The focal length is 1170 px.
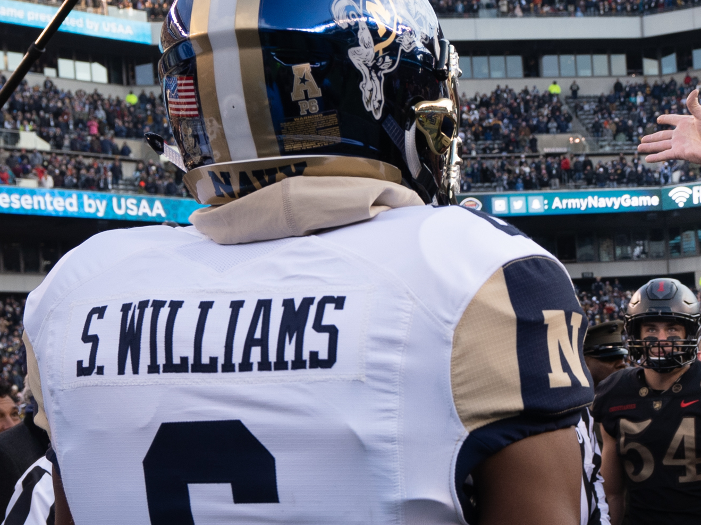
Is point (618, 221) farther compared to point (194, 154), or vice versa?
point (618, 221)

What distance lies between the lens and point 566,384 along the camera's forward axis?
1.35m

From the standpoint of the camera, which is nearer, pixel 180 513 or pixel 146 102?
pixel 180 513

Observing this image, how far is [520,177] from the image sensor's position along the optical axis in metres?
37.7

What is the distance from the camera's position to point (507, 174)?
37.8m

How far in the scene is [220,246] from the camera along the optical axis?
1.56m

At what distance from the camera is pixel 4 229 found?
3285cm

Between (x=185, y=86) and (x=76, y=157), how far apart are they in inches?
1283

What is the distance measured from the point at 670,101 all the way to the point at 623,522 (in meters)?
36.7

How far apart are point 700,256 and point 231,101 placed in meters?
37.1

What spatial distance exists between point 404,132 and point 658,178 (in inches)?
1446

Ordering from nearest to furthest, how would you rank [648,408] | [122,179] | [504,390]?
[504,390] < [648,408] < [122,179]

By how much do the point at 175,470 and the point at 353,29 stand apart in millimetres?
647

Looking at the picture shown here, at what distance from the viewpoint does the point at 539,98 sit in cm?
4059

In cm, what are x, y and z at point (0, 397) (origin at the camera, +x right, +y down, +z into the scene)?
(-189, 73, 640)

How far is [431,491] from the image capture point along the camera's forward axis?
4.36ft

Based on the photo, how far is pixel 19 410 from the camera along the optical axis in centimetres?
789

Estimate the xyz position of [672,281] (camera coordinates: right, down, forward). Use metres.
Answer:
(1.74, 0.10, 6.27)

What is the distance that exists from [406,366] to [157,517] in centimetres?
38

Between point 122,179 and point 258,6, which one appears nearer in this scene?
point 258,6

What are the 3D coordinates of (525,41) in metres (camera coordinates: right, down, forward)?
(6.24, -7.88, 41.31)

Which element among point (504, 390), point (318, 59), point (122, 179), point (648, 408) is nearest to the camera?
point (504, 390)

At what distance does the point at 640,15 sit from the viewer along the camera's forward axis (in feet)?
136
